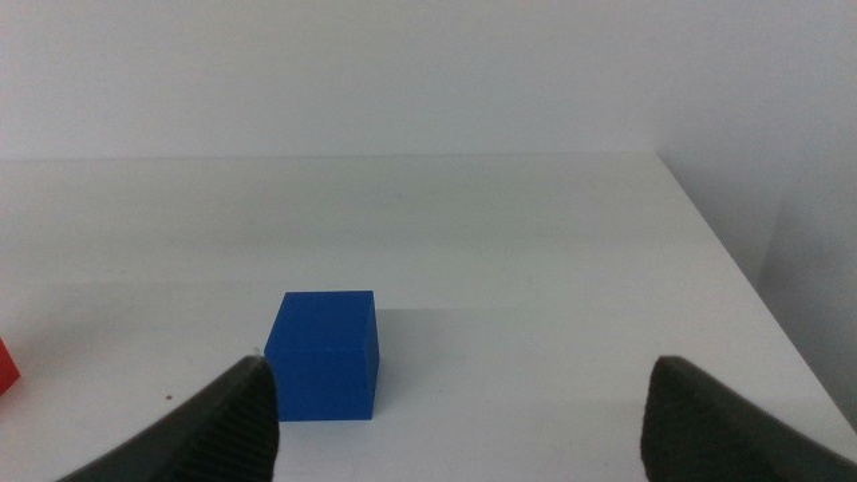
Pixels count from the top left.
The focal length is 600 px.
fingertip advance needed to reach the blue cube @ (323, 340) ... 0.159 meters
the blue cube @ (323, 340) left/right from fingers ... left: 0.057 meters
